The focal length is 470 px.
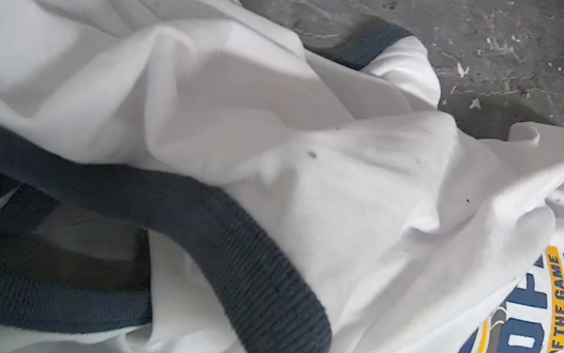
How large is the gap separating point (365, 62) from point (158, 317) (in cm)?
17.8

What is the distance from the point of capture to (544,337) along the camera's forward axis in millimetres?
252

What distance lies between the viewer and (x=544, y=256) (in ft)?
0.838

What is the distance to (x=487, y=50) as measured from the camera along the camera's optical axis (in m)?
0.336

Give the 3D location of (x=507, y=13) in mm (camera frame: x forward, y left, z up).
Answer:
(355, -176, 118)

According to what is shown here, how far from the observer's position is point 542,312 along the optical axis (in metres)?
0.251

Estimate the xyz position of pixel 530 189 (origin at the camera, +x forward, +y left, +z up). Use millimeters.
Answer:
(233, -128, -6)

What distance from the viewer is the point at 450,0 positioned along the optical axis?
0.324 m

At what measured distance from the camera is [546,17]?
0.383m

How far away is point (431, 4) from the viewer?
313mm

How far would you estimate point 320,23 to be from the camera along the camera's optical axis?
0.265 meters

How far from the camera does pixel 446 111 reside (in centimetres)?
30.2

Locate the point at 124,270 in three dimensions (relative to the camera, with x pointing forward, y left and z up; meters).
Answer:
(0.195, 0.064, -0.036)

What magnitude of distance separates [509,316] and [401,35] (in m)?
0.165
